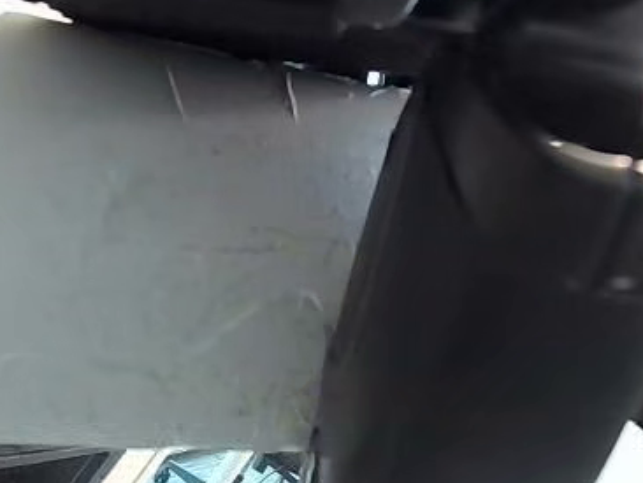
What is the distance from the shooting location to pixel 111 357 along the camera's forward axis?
0.248ft

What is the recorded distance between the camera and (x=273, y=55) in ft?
0.24

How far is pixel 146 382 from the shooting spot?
3.03 inches

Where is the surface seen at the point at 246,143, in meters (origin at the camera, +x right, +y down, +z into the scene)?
(-0.011, -0.014, 0.076)

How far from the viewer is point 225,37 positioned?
70 mm

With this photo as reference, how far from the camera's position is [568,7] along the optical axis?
0.05m

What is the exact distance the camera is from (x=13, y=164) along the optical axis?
70mm

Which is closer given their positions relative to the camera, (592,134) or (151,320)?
(592,134)

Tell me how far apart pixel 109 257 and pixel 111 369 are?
15 mm

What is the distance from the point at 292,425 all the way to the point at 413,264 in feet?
0.12

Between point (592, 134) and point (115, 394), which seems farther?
point (115, 394)

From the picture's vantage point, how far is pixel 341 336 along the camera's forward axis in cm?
7.5

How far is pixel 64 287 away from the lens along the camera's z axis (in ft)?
0.24

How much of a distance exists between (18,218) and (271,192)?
3.3 cm

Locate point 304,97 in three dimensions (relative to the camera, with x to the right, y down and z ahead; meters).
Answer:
(-0.003, -0.021, 0.076)

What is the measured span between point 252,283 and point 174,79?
30 millimetres
